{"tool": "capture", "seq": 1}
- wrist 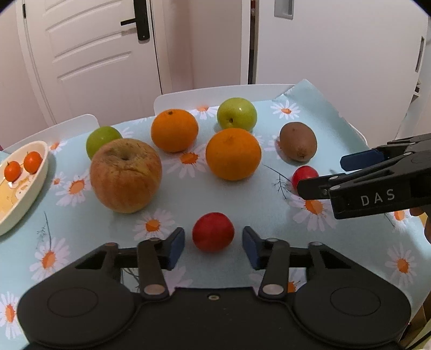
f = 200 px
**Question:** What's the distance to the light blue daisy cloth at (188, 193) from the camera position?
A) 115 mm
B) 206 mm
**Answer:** B) 206 mm

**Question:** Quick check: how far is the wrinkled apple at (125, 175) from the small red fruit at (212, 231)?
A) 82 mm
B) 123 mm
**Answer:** A) 82 mm

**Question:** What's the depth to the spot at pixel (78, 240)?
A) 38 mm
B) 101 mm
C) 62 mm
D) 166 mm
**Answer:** D) 166 mm

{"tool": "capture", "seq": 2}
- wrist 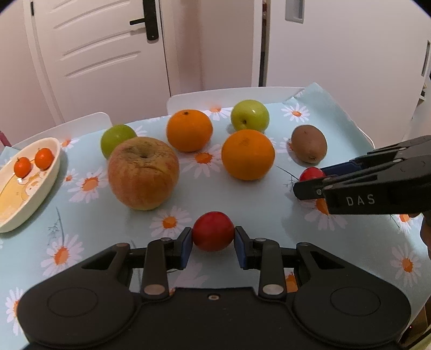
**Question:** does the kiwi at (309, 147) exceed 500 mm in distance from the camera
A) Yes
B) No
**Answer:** B) No

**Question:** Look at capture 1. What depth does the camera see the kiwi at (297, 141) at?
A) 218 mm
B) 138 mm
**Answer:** A) 218 mm

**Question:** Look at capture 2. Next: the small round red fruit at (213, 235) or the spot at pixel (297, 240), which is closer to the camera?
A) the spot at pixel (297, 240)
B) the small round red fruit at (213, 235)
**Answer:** B) the small round red fruit at (213, 235)

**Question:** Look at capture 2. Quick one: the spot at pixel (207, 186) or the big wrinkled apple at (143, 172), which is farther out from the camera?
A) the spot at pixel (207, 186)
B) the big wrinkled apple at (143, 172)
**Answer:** A) the spot at pixel (207, 186)

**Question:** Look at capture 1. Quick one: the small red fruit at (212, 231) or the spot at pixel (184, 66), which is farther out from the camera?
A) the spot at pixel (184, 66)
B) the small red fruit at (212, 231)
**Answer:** A) the spot at pixel (184, 66)

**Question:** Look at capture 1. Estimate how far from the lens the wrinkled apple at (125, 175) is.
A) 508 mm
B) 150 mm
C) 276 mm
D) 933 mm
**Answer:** B) 150 mm

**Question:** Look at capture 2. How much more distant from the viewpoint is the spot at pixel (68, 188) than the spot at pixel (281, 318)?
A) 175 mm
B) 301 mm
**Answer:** A) 175 mm

